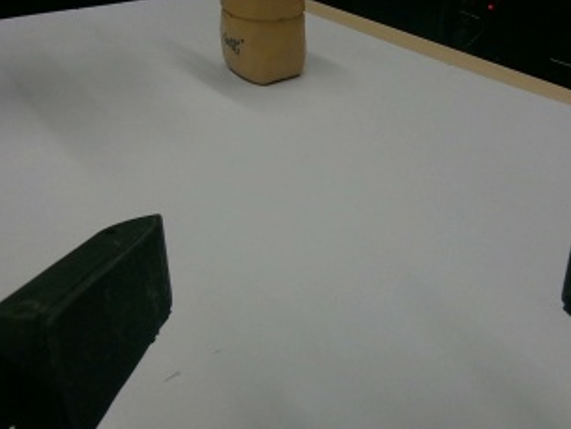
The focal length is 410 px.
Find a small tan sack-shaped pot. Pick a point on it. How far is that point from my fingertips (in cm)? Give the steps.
Where the fingertips would meet: at (362, 227), depth ≈ 11.2 cm
Small tan sack-shaped pot: at (263, 30), depth ≈ 34.2 cm
Ahead = object depth - fingertip depth = 34.2 - 11.2 = 23.0 cm
Right of the fingertips ≈ -6.6 cm
Down from the fingertips ≈ -15.2 cm
Total distance = √(ahead² + right² + down²) = √(23.0² + (-6.6)² + (-15.2)²) = 28.3 cm
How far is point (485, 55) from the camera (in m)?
1.855
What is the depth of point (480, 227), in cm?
23.9
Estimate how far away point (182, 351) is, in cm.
17.1
